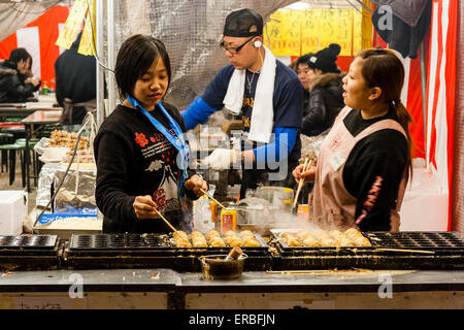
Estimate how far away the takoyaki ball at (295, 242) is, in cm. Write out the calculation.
Opposite edges: (287, 241), (300, 241)
Physical span ≈ 5.9 cm
Apparent span = 300 - 287 = 13 px
Focal length ≈ 550 px
Depth = focal length · physical span / apparent span = 550 · 5.9 / 13 = 249.6 cm
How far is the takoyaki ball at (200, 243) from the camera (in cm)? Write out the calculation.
Opposite edges: (192, 244), (207, 243)
Physical span ≈ 6.7 cm
Apparent span = √((207 - 192)² + (244 - 243)²) = 15 px
Depth = focal length · physical span / apparent span = 550 · 6.7 / 15 = 245.7 cm
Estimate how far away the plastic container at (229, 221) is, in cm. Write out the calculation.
Opposite edges: (226, 208), (226, 232)
Physical span ≈ 17.4 cm
Apparent span = 232 - 208 = 24 px
Depth = focal length · physical span / apparent span = 550 · 17.4 / 24 = 398.8 cm
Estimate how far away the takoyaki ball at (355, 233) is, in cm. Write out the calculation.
Opposite edges: (343, 232), (361, 232)
Physical span ≈ 8.1 cm
Apparent span = 361 - 343 = 18 px
Depth = focal length · physical span / apparent span = 550 · 8.1 / 18 = 247.5 cm
